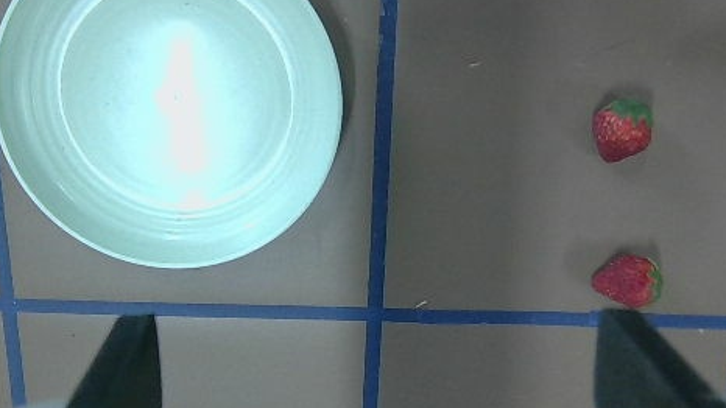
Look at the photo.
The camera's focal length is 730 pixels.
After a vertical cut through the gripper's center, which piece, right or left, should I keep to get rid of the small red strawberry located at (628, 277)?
Left.
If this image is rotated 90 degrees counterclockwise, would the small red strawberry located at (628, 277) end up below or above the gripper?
Above.
